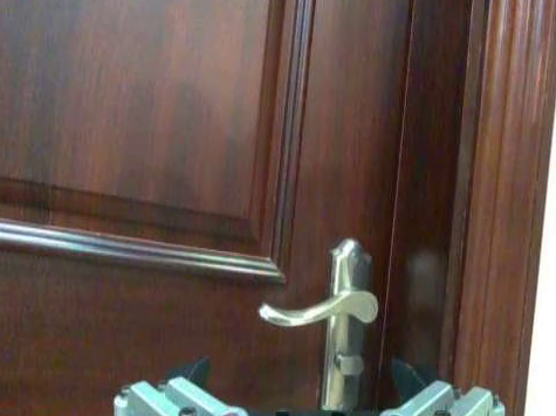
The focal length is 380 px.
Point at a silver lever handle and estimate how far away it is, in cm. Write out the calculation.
Location: (359, 304)
Edges: (259, 311), (377, 306)
Apparent span = √((377 - 259)² + (311 - 306)²) = 118 px
Physical span ≈ 11.8 cm
Distance = focal length × physical span / apparent span = 380 × 11.8 / 118 = 38.0 cm
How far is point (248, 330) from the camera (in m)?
0.397
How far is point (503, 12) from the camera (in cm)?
33.0
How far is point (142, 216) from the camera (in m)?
0.371
